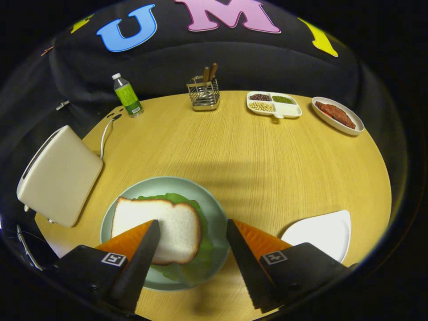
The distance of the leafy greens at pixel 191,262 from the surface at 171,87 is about 67 cm.
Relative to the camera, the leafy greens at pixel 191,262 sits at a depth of 12 cm.
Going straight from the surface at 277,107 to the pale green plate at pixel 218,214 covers 33 cm.
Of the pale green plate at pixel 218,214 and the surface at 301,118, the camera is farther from the surface at 301,118.
